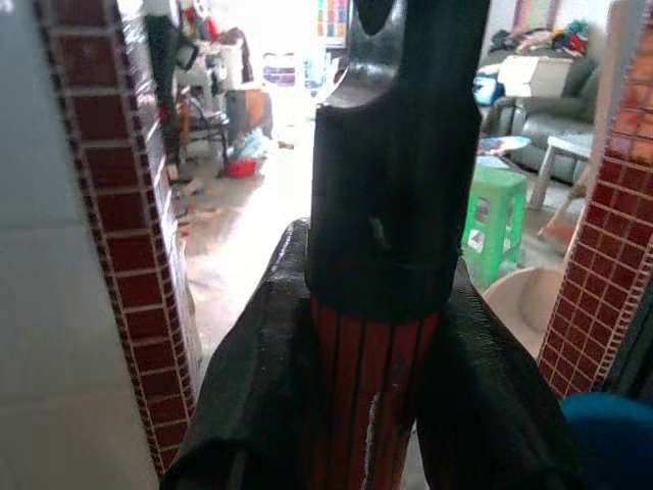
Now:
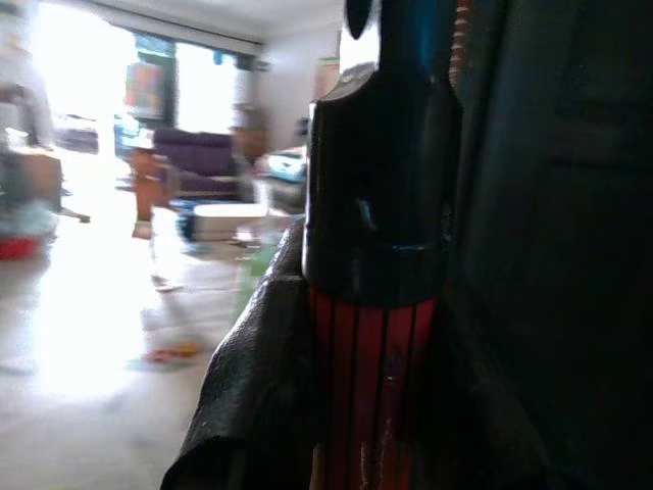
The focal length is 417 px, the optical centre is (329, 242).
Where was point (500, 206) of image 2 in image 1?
out of view
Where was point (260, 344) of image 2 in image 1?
on the gripper
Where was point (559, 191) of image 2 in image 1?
out of view
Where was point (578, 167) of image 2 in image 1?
out of view
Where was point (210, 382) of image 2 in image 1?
on the gripper
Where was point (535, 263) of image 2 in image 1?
out of view
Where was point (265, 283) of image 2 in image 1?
on the gripper
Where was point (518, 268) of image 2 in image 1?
out of view
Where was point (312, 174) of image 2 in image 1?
on the gripper
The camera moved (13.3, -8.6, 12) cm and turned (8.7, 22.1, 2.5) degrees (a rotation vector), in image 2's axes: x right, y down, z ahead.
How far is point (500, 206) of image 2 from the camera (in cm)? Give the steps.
Match in image 1: out of view, so can't triangulate
Depth ≈ 86.1 cm
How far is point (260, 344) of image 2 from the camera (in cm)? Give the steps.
Match in image 1: it moves with the camera, so can't triangulate
Depth ≈ 6.0 cm
